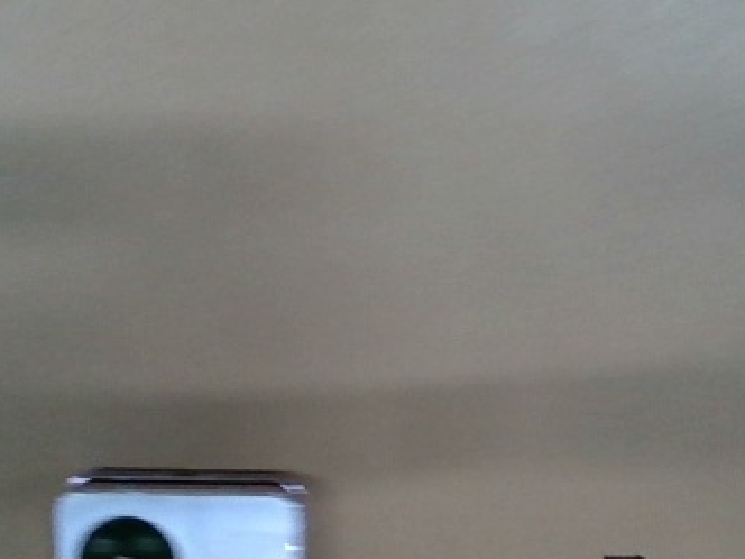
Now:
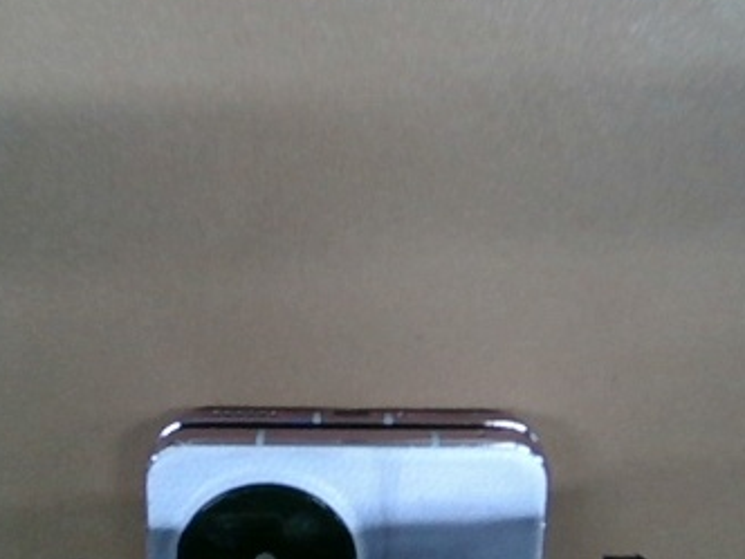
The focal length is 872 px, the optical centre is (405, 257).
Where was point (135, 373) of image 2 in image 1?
[59, 448]
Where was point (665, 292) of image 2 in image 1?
[380, 402]
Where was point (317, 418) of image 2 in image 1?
[167, 476]
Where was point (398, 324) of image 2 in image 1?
[217, 420]
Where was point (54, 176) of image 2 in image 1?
[10, 333]
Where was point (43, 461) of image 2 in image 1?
[5, 499]
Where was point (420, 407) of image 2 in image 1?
[232, 470]
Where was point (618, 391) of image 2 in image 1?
[356, 462]
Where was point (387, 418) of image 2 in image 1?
[210, 477]
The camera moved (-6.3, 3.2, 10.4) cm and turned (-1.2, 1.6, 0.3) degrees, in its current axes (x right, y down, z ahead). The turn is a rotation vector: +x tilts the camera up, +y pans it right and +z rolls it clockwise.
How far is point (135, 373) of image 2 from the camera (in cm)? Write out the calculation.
In image 1: (59, 448)
Lens distortion: small
Without the rotation = (59, 448) rotated by (1.2, -1.6, -0.3) degrees = (33, 433)
Parallax in x = 33 - 135 = -102 px
Pixels from centre = 33 - 405 = -372 px
Depth = (focal length * move right - pixels from centre * move ahead) / parallax = (872 * (-6.3) - (-372) * 10.4) / (-102) = (-5493.6 - (-3868.8)) / (-102) = -1624.8 / (-102) = 15.9 cm
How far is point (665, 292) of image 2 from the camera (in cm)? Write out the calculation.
In image 1: (380, 402)
Lens distortion: small
Without the rotation = (380, 402) rotated by (1.2, -1.6, -0.3) degrees = (356, 384)
Parallax in x = 356 - 665 = -309 px
Pixels from centre = 356 - 405 = -49 px
Depth = (focal length * move right - pixels from centre * move ahead) / parallax = (872 * (-6.3) - (-49) * 10.4) / (-309) = (-5493.6 - (-509.6)) / (-309) = -4984 / (-309) = 16.1 cm
